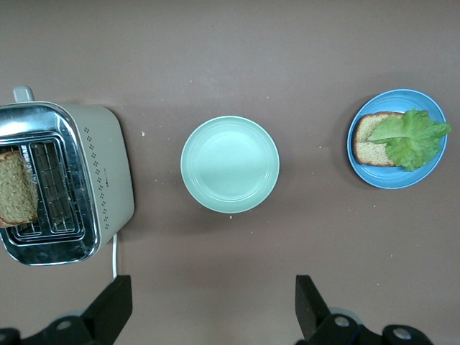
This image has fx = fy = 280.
If the wrist turned the camera toward the toaster at (70, 144), would it be turning right or left?
left
Is the slice at (18, 192) inside a full-height crop that spans from the image's left edge to the gripper?
yes
From the camera's view, which side of the gripper, right or left, is the same side the toaster at (70, 144) is on?
left
